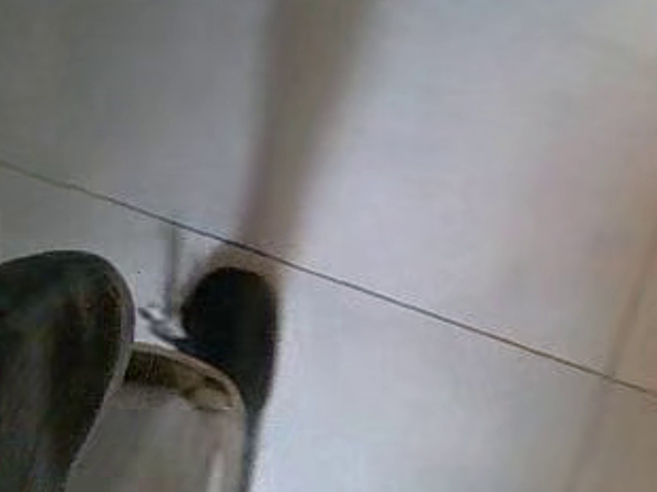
Camera-to-pixel <407, 283> range? Reply in plain English.
The estimated depth of pixel <407, 283> from the camera is 63.0 centimetres.
Tell me how far it is between pixel <109, 304> and pixel <405, 32>. Reply in plain English.
Going straight from pixel <109, 304> to pixel <405, 32> covers 54.8 centimetres.
closest to cam between pixel <109, 304> and pixel <308, 321>? Reply in plain English.
The nearer to the camera, of pixel <109, 304> and pixel <308, 321>, is pixel <109, 304>.
please estimate depth for pixel <405, 32>
Reply in plain English.
The depth of pixel <405, 32> is 61.5 centimetres.
